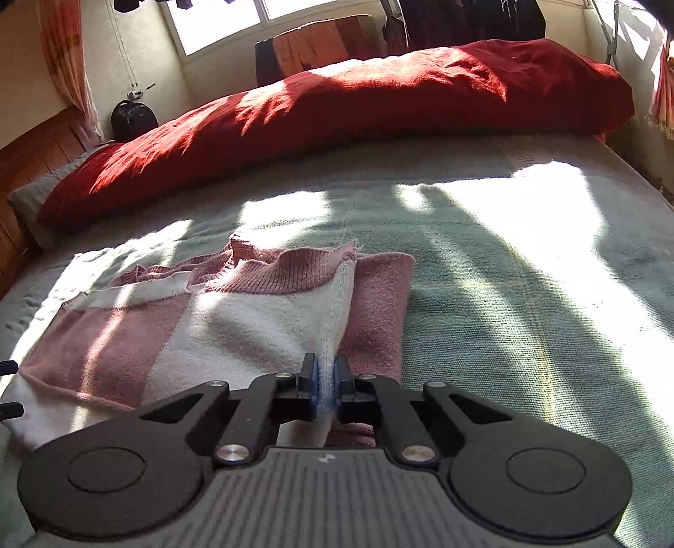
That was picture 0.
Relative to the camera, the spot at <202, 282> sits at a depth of two hundred seventy-six millimetres.
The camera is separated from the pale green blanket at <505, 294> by two hundred millimetres.
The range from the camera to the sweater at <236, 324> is two hundred eleven millimetres.
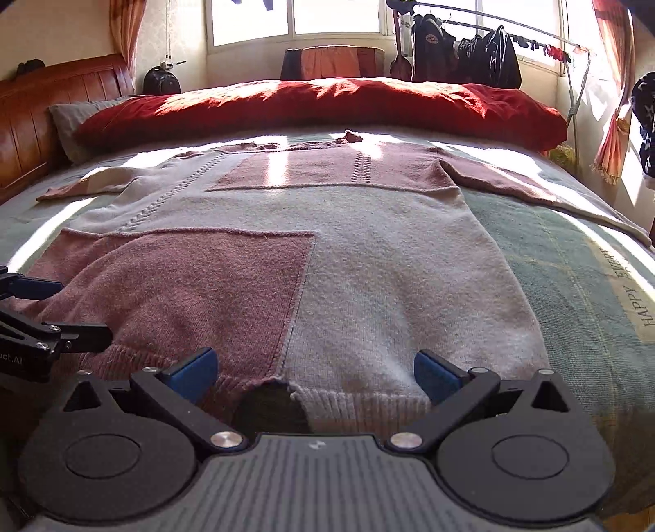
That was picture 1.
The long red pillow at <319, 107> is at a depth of seven hundred thirty millimetres.
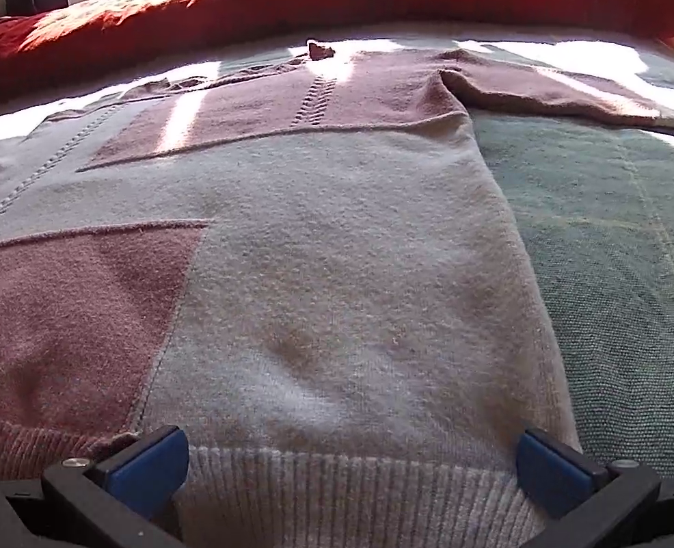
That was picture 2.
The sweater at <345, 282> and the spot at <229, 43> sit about seven hundred forty-seven millimetres from each other.
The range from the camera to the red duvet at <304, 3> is seven hundred fifty-six millimetres.
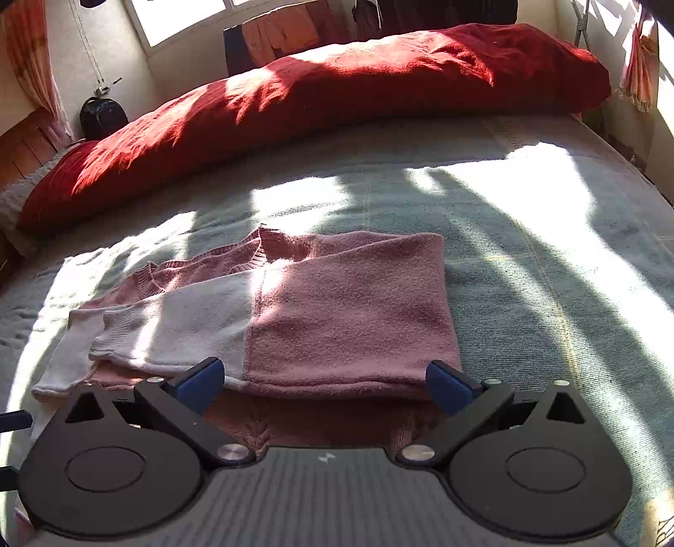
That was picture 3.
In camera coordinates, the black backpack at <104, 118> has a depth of one thousand two hundred seventy-one millimetres.
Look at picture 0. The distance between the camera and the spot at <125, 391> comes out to one hundred ninety-three millimetres.
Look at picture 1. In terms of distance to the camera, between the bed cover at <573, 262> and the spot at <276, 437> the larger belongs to the bed cover at <573, 262>.
